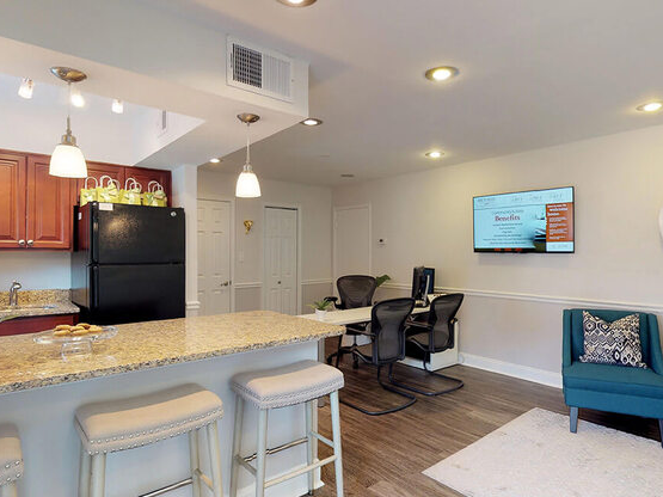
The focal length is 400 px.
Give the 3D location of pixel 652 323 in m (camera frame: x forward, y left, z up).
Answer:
(3.31, -2.60, -0.60)

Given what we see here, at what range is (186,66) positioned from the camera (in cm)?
181

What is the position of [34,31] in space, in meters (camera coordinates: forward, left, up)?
(1.45, 1.12, 0.81)

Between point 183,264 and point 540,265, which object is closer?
point 183,264

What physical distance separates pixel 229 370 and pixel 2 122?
2989mm

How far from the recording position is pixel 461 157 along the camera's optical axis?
4547 mm

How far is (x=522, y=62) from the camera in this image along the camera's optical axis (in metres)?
2.27

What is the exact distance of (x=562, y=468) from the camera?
2581mm

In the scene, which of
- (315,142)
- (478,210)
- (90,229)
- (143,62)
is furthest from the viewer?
(478,210)

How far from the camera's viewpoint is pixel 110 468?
166 centimetres

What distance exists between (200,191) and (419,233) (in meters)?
2.98

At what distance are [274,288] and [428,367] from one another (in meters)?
2.58

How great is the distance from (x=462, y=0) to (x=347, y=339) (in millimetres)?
4045

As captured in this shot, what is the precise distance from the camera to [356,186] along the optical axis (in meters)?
6.24

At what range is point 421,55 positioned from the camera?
2145 mm

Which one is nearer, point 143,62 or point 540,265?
point 143,62

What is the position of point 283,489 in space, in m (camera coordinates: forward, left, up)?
(2.17, 0.26, -1.32)

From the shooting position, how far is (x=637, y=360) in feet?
10.5

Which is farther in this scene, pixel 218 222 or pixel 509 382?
pixel 218 222

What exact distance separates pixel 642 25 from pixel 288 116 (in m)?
1.75

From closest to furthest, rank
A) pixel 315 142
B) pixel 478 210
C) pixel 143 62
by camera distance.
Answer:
pixel 143 62 < pixel 315 142 < pixel 478 210

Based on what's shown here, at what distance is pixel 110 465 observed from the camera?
1.66 m

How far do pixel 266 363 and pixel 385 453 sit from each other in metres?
1.20
